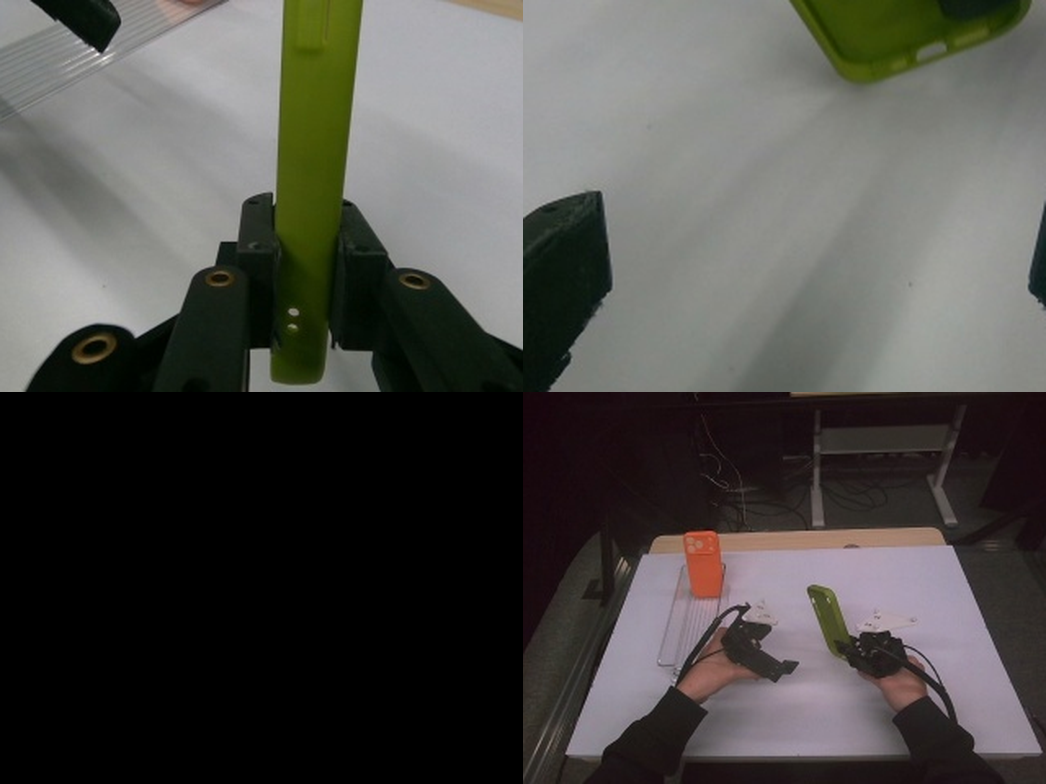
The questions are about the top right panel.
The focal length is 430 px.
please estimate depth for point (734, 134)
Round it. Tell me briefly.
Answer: 0.19m or so.
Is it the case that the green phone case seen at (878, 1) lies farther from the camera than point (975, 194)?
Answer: no
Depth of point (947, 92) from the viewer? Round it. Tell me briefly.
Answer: 0.20m from the camera.
